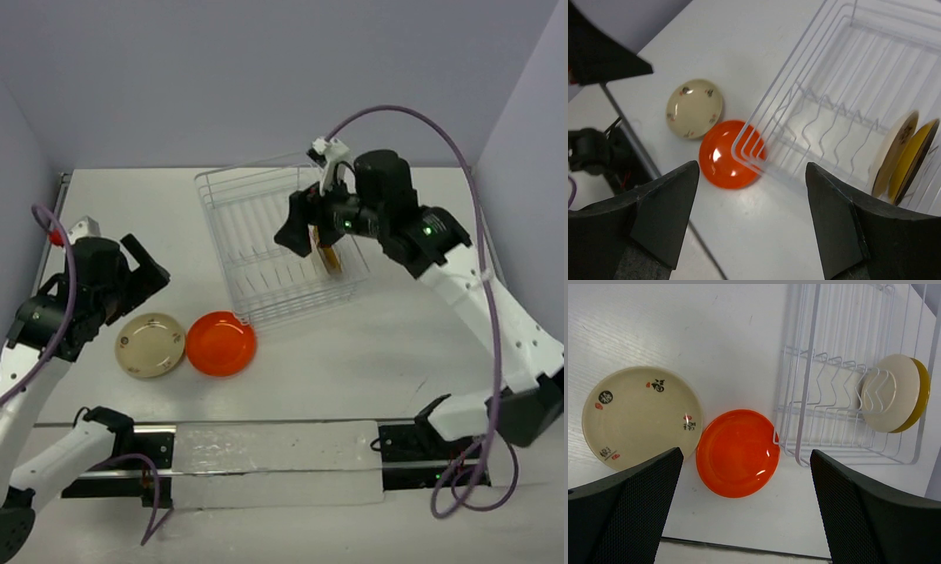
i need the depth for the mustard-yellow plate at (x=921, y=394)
38.0 cm
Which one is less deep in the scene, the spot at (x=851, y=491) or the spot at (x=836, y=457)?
the spot at (x=851, y=491)
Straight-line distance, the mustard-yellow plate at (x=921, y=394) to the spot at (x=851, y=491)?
39.1 cm
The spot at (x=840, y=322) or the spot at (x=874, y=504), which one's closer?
the spot at (x=874, y=504)
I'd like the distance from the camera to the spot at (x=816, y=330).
43.3 cm
